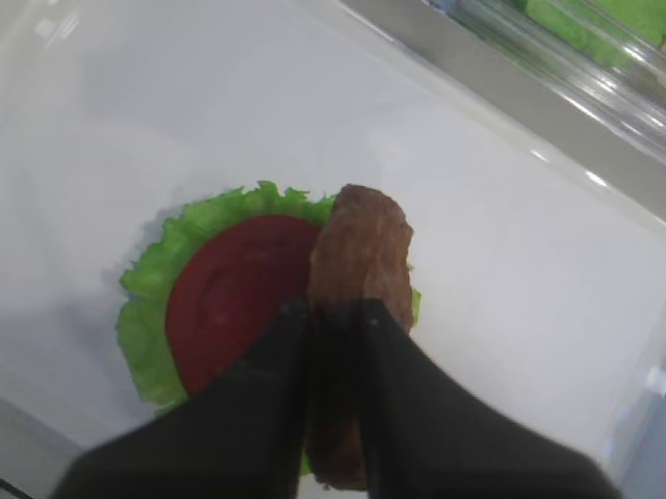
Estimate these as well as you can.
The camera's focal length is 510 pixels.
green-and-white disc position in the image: not in view
